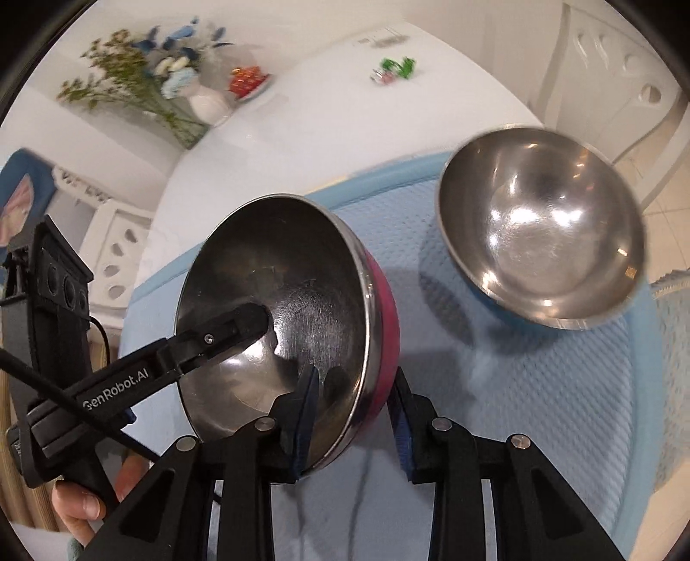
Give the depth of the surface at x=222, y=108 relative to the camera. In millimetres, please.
506 millimetres.

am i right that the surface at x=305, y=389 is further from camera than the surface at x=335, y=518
No.

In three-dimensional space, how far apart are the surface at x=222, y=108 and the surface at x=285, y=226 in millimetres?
682 millimetres.

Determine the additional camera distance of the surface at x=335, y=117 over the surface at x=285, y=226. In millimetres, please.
169 millimetres.

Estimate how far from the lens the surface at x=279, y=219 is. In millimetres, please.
125 millimetres.

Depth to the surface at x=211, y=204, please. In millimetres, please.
369 millimetres.

